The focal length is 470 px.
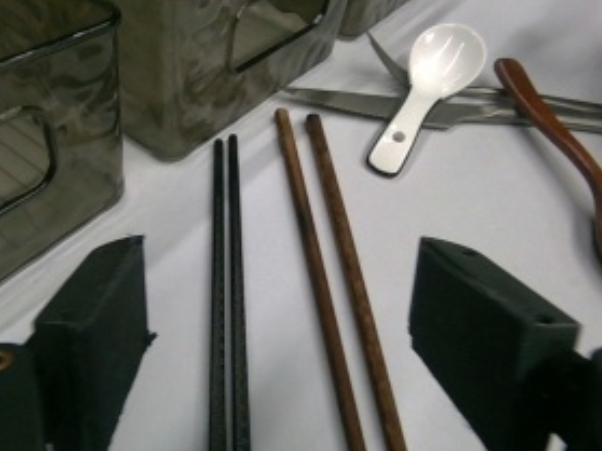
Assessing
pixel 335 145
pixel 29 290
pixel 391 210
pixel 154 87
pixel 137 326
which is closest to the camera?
pixel 137 326

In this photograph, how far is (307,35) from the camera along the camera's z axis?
10.02 inches

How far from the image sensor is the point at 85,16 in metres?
0.14

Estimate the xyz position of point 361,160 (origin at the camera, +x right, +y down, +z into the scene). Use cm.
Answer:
(2.9, -3.2, 24.0)

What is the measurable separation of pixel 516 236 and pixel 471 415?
0.16m

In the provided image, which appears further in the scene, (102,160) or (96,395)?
(102,160)

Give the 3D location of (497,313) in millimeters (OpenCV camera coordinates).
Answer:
(31, 14, 78)

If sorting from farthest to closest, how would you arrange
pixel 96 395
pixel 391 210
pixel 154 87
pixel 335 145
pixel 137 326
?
1. pixel 335 145
2. pixel 391 210
3. pixel 154 87
4. pixel 137 326
5. pixel 96 395

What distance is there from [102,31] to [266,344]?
0.372ft

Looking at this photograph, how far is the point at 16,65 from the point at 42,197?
4.9 centimetres

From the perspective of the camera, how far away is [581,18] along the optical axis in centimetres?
41.8

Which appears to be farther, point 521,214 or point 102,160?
point 521,214

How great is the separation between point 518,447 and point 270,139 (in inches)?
7.28

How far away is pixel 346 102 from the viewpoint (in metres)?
0.26

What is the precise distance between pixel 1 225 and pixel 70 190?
27 millimetres

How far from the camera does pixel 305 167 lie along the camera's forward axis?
0.23m

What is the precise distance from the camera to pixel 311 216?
0.20m

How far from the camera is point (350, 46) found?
31.5cm

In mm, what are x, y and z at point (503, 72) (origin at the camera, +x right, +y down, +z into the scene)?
(118, -90, 296)

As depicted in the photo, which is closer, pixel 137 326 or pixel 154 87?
pixel 137 326

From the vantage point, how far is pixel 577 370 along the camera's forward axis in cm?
7.3

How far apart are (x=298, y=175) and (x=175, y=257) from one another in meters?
0.07

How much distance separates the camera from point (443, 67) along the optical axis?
0.29 metres
